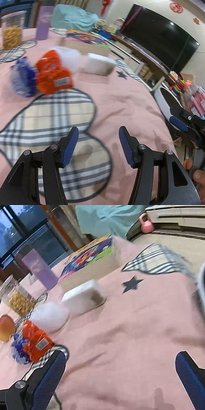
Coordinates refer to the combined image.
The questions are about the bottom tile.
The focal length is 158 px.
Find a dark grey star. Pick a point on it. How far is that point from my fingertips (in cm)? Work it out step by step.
Where the fingertips would meet: pixel (120, 352), depth ≈ 12.9 cm
Dark grey star: pixel (132, 284), depth ≈ 30.7 cm
Ahead = object depth − fingertip depth = 30.7 − 12.9 = 17.8 cm
Right of the fingertips ≈ 2.6 cm
Down from the fingertips ≈ -8.5 cm
Straight-line distance = √(ahead² + right² + down²) = √(17.8² + 2.6² + (-8.5)²) = 19.9 cm
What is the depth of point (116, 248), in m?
0.445
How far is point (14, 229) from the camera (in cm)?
291.9
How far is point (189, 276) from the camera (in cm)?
25.3
